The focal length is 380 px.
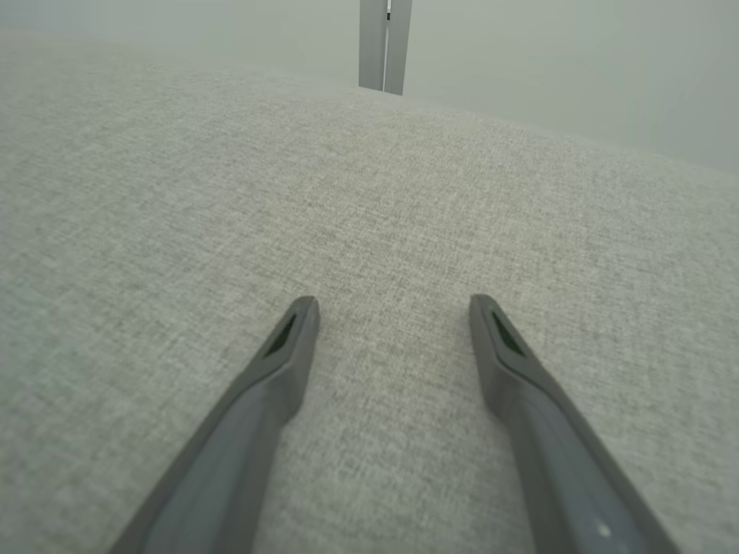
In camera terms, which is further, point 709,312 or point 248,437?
point 709,312

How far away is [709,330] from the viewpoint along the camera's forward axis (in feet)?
0.348

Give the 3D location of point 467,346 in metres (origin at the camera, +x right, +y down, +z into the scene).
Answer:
(0.025, 0.018, 0.097)

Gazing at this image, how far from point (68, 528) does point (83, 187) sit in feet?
0.370

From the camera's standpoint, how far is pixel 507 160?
179mm

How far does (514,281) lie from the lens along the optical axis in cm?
11.4

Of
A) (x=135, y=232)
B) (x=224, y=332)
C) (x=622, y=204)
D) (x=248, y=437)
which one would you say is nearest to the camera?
(x=248, y=437)

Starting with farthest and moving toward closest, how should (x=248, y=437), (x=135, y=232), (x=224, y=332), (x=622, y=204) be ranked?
(x=622, y=204) > (x=135, y=232) > (x=224, y=332) > (x=248, y=437)

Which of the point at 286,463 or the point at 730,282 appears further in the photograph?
the point at 730,282

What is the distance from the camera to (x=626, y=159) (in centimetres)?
18.5

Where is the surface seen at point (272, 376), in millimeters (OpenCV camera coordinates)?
(-20, 20, 78)

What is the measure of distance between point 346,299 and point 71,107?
0.185 metres

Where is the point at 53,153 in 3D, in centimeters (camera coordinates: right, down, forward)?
(-12.6, -4.9, 15.0)

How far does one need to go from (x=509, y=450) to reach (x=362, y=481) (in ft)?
0.104

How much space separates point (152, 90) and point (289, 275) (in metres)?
0.174

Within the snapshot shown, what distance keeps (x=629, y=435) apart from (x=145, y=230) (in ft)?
0.467

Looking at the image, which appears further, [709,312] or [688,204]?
[688,204]

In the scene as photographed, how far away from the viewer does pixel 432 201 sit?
0.142m

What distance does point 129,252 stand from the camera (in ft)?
0.367

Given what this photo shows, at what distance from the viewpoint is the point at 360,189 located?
0.144m

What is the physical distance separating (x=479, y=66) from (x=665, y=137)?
267 millimetres

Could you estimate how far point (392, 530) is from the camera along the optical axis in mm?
69

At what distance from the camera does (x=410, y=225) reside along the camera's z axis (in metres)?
0.131
